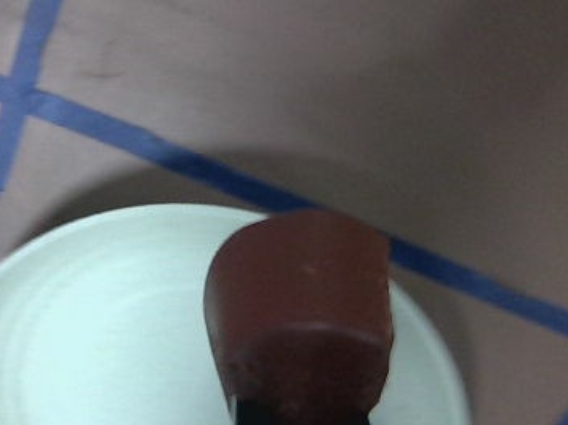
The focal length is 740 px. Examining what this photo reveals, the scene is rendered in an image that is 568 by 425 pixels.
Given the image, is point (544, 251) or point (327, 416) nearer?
point (327, 416)

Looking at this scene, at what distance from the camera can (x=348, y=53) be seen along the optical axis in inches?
9.36

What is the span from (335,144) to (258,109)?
0.094 feet

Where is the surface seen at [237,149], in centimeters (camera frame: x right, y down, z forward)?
(-1.6, -2.2, 25.4)

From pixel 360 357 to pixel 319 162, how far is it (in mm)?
121

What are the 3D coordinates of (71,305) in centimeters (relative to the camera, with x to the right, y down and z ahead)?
(-8.0, 3.5, 27.6)

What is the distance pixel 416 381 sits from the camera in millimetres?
278

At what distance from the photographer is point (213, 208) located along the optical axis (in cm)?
23.5

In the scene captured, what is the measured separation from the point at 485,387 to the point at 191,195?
134 millimetres

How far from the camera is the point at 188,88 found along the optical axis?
0.803ft

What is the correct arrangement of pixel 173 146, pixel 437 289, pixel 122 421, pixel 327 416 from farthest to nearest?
pixel 122 421 → pixel 437 289 → pixel 173 146 → pixel 327 416

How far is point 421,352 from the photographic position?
26.4cm

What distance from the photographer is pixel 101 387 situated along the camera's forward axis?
0.966ft

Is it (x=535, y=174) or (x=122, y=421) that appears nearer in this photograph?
(x=535, y=174)

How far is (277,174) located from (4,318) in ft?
0.38

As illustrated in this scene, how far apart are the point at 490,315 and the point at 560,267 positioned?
3.0 centimetres

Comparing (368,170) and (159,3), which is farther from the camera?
(368,170)

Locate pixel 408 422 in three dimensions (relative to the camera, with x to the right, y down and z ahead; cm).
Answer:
(4.7, 7.9, 29.1)

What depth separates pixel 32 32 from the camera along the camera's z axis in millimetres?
238

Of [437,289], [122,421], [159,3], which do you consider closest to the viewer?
[159,3]

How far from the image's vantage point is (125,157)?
10.09 inches

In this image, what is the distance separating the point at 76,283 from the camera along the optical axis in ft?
0.89

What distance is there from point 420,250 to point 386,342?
125 mm
